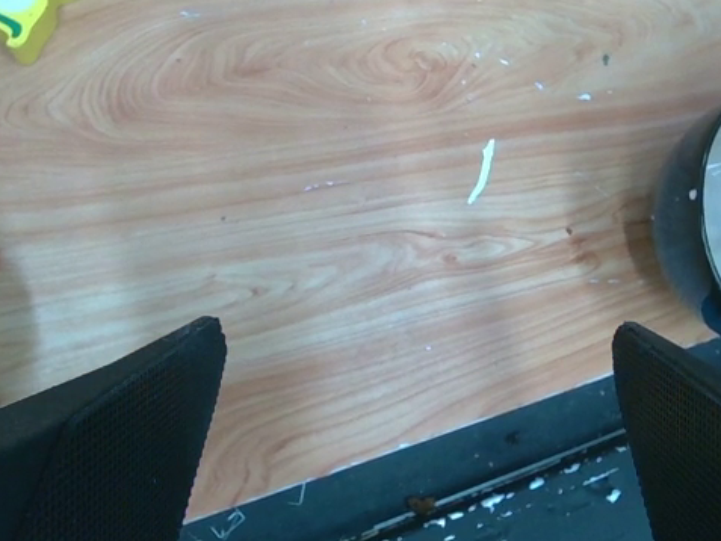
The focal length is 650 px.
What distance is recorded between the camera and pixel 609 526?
302mm

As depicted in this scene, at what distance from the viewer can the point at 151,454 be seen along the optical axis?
117mm

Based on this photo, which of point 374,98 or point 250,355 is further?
point 374,98

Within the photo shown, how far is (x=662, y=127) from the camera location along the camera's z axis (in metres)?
0.329

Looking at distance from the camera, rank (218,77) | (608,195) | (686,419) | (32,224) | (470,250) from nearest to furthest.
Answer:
1. (686,419)
2. (32,224)
3. (218,77)
4. (470,250)
5. (608,195)

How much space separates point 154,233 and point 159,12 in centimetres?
9.0

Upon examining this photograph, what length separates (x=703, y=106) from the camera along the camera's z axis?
337 millimetres

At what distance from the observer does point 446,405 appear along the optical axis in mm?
287

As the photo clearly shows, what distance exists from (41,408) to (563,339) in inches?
9.91

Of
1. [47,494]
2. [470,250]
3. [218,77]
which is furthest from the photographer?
[470,250]

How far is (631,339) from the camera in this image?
0.137 m

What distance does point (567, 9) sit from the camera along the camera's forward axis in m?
0.319

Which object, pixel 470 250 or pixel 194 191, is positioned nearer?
pixel 194 191

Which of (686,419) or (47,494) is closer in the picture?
(47,494)

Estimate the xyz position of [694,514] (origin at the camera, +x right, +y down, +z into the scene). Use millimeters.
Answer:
(55, 40, 103)

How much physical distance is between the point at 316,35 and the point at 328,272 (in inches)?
4.09

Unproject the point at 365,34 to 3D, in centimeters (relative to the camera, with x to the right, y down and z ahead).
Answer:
(0.2, -10.6, 29.1)

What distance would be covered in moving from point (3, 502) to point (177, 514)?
0.185ft

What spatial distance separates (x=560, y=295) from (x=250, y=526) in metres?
0.170

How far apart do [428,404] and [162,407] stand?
0.593 feet

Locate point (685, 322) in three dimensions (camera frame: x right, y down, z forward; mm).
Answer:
(168, 27, 323)

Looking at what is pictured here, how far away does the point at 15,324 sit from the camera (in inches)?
9.79

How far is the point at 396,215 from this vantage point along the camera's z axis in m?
0.288
